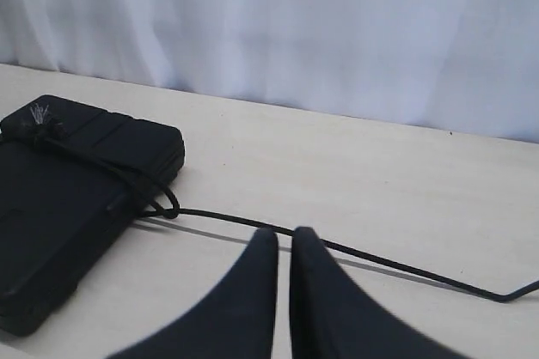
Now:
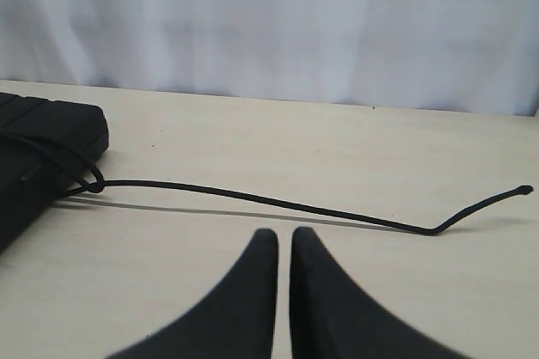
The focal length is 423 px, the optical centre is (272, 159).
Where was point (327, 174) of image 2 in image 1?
[396, 214]
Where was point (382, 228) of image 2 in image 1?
[450, 287]
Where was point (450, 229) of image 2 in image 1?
[526, 297]
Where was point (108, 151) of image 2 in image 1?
[183, 168]
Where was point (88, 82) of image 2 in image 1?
[165, 85]
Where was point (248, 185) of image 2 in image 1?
[314, 219]
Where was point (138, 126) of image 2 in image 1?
[210, 139]
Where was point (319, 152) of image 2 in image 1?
[388, 185]
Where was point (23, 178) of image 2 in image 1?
[108, 206]
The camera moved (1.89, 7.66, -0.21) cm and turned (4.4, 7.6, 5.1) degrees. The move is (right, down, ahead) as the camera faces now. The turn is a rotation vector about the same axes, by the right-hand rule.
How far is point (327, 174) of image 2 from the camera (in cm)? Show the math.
Same point in image 1: (396, 214)
Lens distortion: small
With the camera's turn undone = (396, 214) rotated by (-4.4, -7.6, -5.1) degrees = (344, 237)
Disparity in y = 237 - 174 = 63 px
Pixels from centre = 237 - 159 = 78 px
Depth = (focal length * move down - pixels from centre * move ahead) / disparity = (423 * 7.66 - 78 * (-0.21)) / 63 = (3240.18 - (-16.38)) / 63 = 3256.56 / 63 = 51.7 cm
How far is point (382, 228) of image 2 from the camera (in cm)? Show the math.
Same point in image 1: (450, 287)
Lens distortion: small
With the camera's turn undone = (450, 287) rotated by (-4.4, -7.6, -5.1) degrees = (402, 303)
Disparity in y = 303 - 228 = 75 px
Pixels from centre = 303 - 159 = 144 px
Depth = (focal length * move down - pixels from centre * move ahead) / disparity = (423 * 7.66 - 144 * (-0.21)) / 75 = (3240.18 - (-30.24)) / 75 = 3270.42 / 75 = 43.6 cm
